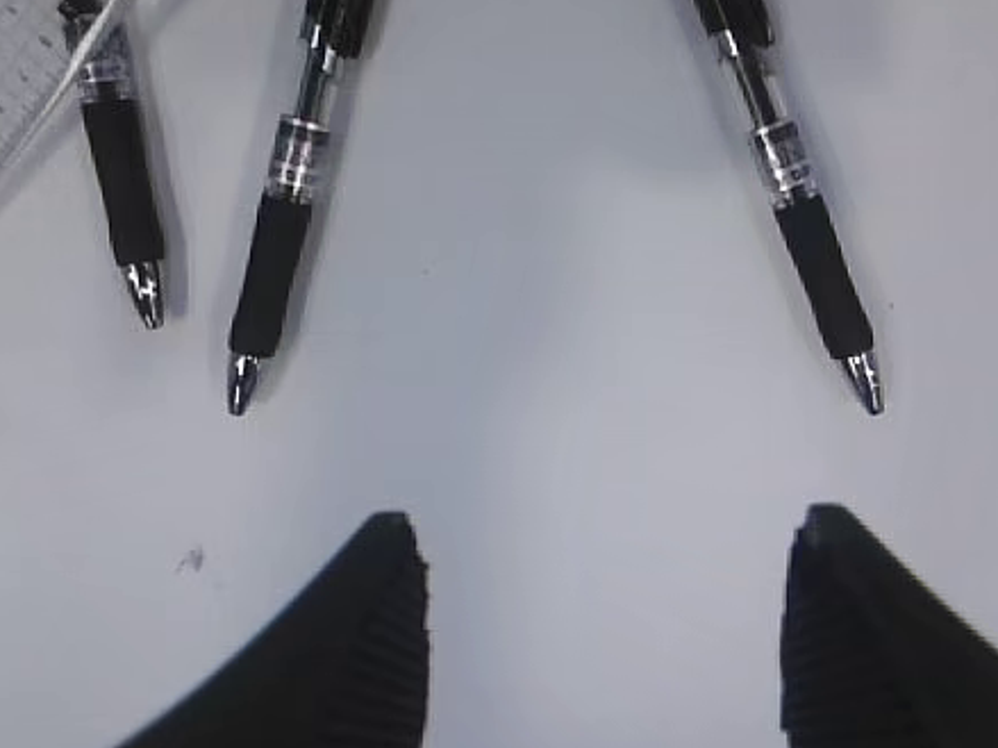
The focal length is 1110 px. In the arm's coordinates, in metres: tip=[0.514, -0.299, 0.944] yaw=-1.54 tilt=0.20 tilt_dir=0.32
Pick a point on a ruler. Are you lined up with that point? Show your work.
Ruler: pixel (3, 67)
Spot straight below the gripper: (621, 268)
Error right in the image: about -0.144 m
Error up in the image: about 0.047 m
Image right, in the arm's axes = (cos(yaw), sin(yaw)) = (cos(-1.54), sin(-1.54)) = (0.031, -1.000)
Image up, in the arm's axes = (-sin(yaw), cos(yaw)) = (1.000, 0.031)
Move = error right * image right + error up * image up = -0.144 * (0.031, -1.000) + 0.047 * (1.000, 0.031) = (0.043, 0.145) m
New position = tip + move = (0.514, -0.299) + (0.043, 0.145) = (0.557, -0.154) m
Distance to move = sqrt(0.043^2 + 0.145^2) = 0.151 m
Lined up (within 0.02 m)? 0.151 >= 0.02, so no
